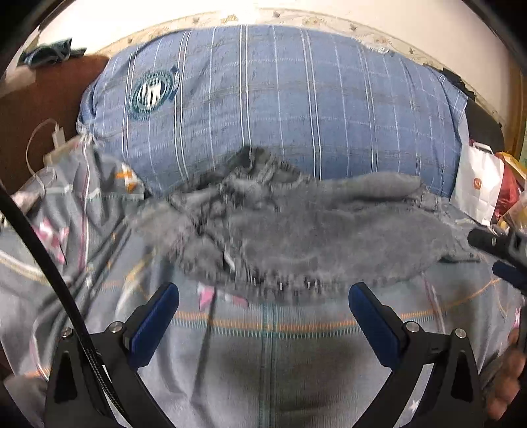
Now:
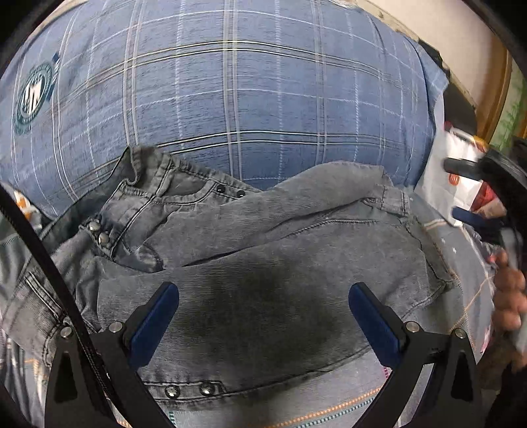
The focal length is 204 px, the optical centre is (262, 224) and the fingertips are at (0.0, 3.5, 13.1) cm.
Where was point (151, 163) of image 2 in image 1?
[261, 159]
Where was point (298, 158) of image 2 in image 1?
[359, 166]
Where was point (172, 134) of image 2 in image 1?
[276, 141]
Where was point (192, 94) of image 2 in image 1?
[290, 117]
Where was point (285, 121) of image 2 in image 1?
[350, 140]
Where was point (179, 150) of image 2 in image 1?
[280, 153]
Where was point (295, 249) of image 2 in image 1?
[358, 220]
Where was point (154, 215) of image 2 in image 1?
[264, 191]
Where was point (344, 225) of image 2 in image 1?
[392, 211]
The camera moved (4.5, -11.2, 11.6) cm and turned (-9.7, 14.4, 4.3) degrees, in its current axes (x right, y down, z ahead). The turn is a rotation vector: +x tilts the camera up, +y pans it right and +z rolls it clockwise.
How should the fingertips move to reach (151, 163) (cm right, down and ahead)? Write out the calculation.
Match in image 1: (261, 159)
Lens distortion: too large to triangulate
Depth ≈ 25.9 cm
Right of the camera ≈ -16.4 cm
Down from the camera ≈ -9.1 cm
From the fingertips = (right, down, depth) − fingertips = (-16.4, -9.1, 25.9) − (0.0, 3.5, 13.1) = (-16.4, -12.6, 12.8) cm
If I closed now, would that point be between the fingertips? no
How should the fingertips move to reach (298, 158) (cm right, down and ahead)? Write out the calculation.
Match in image 1: (359, 166)
Lens distortion: too large to triangulate
Depth ≈ 32.8 cm
Right of the camera ≈ 6.1 cm
Down from the camera ≈ -11.1 cm
From the fingertips = (right, down, depth) − fingertips = (6.1, -11.1, 32.8) − (0.0, 3.5, 13.1) = (6.1, -14.6, 19.7) cm
If I closed now, would that point be between the fingertips? no
